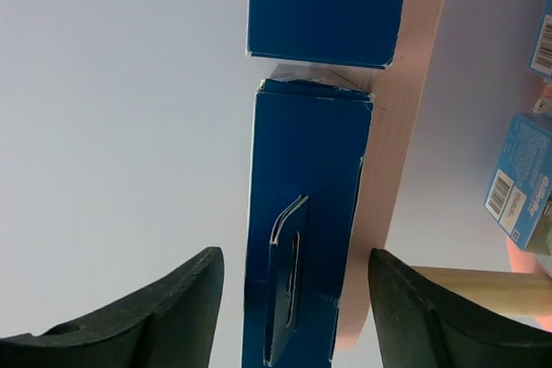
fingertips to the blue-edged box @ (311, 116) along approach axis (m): 0.008
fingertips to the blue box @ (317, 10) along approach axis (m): 0.008
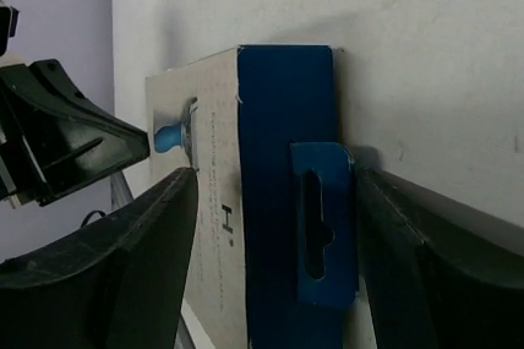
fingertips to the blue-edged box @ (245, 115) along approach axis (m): 0.012
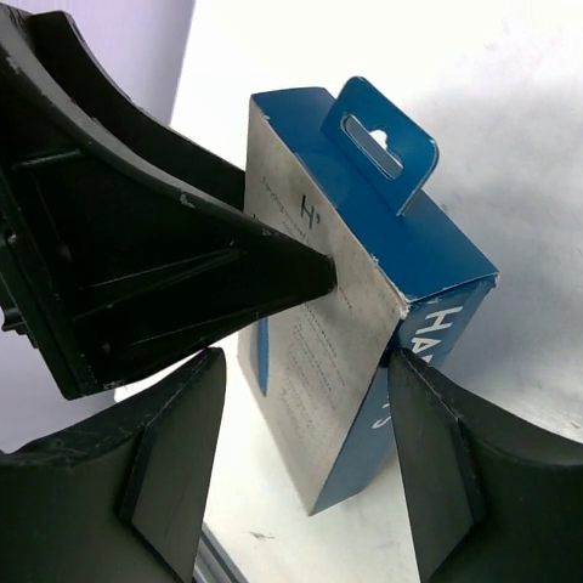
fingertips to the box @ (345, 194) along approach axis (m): 0.039
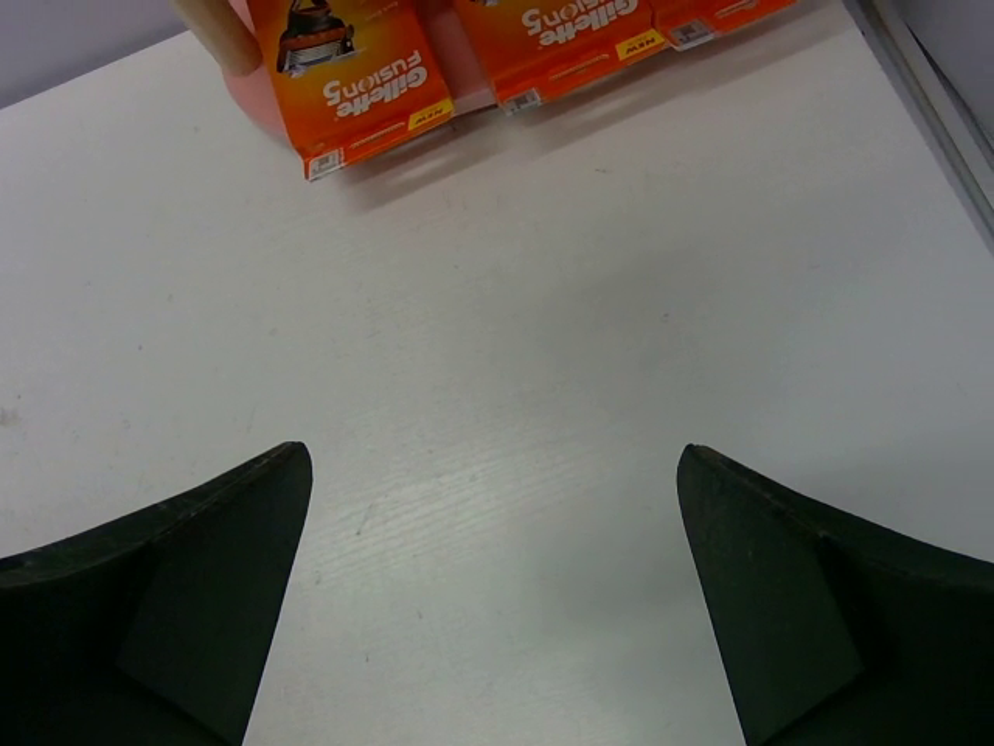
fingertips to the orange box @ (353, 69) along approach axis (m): 0.303
